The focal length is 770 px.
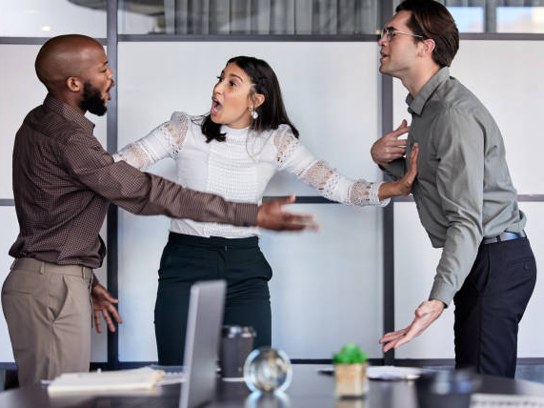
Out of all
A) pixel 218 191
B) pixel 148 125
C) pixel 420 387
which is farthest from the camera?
pixel 148 125

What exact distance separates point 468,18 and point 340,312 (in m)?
1.73

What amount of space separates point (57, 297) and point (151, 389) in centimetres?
86

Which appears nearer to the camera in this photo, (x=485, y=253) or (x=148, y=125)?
(x=485, y=253)

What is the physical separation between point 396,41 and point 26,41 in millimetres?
2027

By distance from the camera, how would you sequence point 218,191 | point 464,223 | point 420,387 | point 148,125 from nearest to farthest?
point 420,387, point 464,223, point 218,191, point 148,125

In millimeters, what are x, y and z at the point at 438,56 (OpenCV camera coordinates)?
(679, -600, 3154)

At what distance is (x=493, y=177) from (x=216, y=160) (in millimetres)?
1226

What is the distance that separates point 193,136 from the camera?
138 inches

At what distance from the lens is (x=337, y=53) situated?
13.6 ft

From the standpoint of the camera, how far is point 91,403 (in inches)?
74.4

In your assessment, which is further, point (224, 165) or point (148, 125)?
point (148, 125)

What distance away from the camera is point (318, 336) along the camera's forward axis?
416 cm

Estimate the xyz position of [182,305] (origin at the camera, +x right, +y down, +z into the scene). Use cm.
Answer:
(-39, 45, 340)

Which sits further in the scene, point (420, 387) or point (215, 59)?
point (215, 59)

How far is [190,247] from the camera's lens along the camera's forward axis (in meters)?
3.42

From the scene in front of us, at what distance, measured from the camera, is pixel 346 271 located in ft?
13.6

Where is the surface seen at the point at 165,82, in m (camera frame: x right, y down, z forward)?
(-0.57, -0.65, 4.13)

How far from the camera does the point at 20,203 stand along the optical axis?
2854mm

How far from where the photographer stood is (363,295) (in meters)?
4.16

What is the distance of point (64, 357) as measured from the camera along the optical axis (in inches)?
109

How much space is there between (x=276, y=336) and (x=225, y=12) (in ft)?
5.79

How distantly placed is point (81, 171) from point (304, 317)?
6.13 ft
